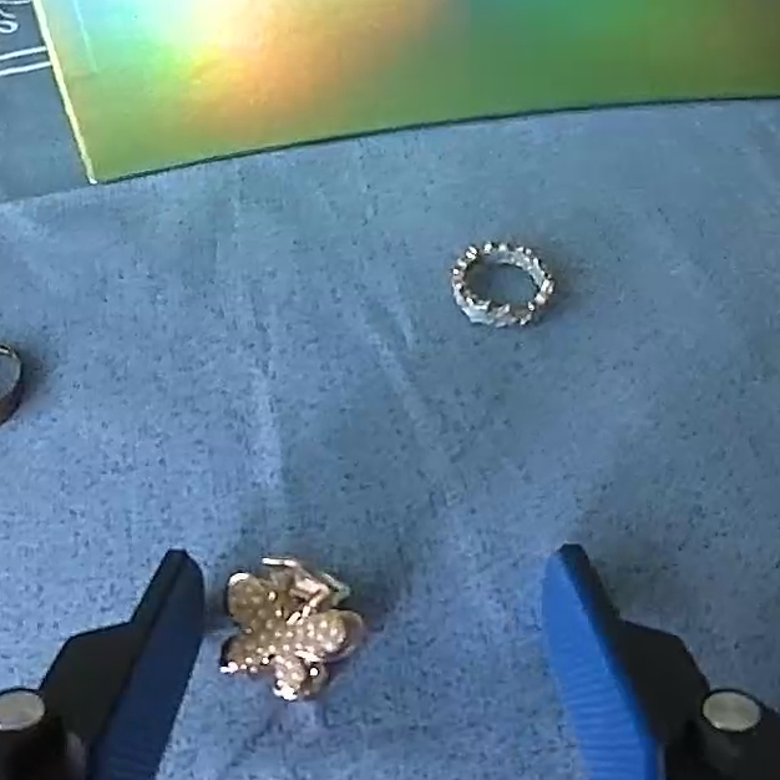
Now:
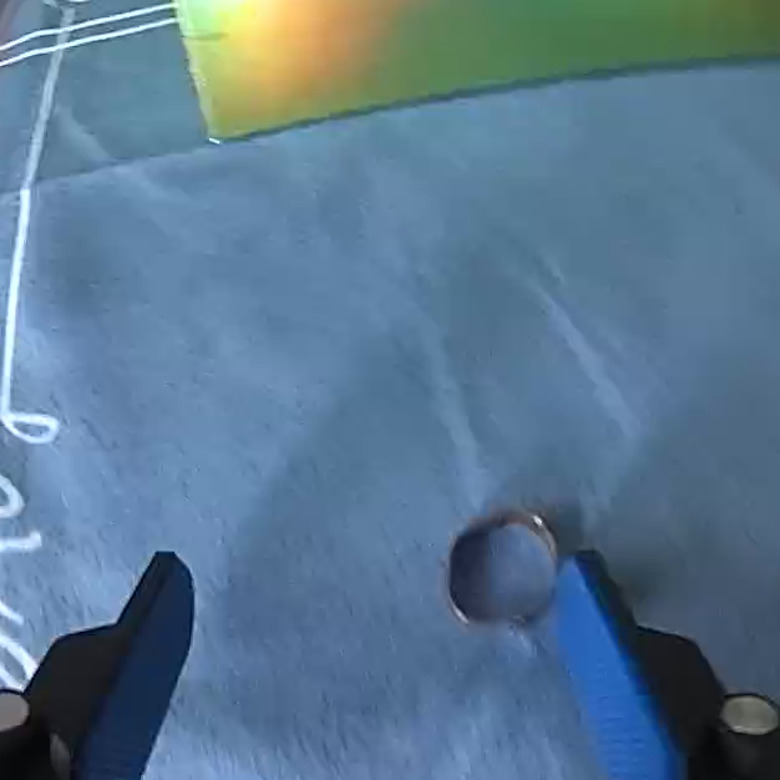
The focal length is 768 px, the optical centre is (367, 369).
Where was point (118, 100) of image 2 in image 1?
[21, 134]
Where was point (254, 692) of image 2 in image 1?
hidden
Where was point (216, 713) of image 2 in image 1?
hidden
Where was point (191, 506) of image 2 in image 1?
[11, 549]
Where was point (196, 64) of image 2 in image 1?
[70, 105]
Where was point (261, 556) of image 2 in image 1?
[67, 604]
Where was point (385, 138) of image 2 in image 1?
[257, 183]
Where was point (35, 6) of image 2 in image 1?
out of view
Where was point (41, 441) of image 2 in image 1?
out of view
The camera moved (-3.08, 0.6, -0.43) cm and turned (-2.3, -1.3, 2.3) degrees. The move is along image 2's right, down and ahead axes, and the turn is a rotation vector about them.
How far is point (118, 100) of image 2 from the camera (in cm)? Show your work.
Match in image 1: (21, 134)
Lens distortion: too large to triangulate
Depth ~ 21.8 cm
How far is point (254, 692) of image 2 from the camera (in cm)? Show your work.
Match in image 1: hidden, so can't triangulate
Depth ~ 11.9 cm
